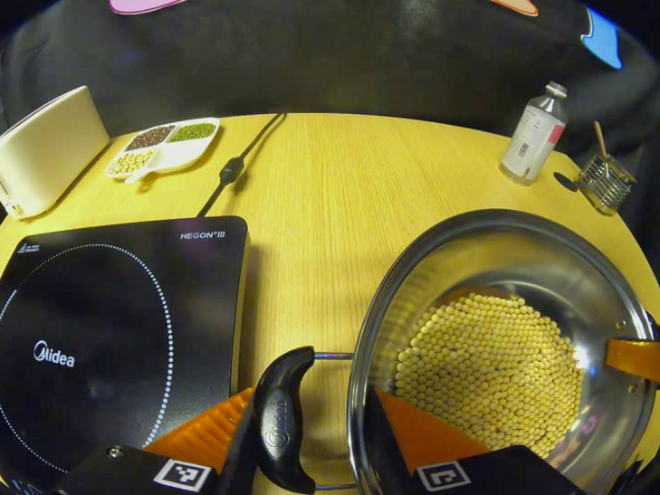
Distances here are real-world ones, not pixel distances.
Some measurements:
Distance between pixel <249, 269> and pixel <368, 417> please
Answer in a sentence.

A straight line from pixel <249, 269> to pixel <368, 417> would be 6.1 inches long.

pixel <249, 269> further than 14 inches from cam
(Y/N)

N.

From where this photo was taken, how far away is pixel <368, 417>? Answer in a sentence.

Along the camera's viewing axis, pixel <368, 417> is 4.0 inches out.

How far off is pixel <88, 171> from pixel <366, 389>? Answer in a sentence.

Pixel <88, 171> lies at a distance from pixel <366, 389> of about 19.8 inches.

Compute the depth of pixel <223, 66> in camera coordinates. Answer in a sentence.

Pixel <223, 66> lies at roughly 13.4 inches from the camera.

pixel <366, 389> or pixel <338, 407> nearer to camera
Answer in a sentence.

Of pixel <366, 389> and pixel <338, 407>, nearest the camera position is pixel <366, 389>.

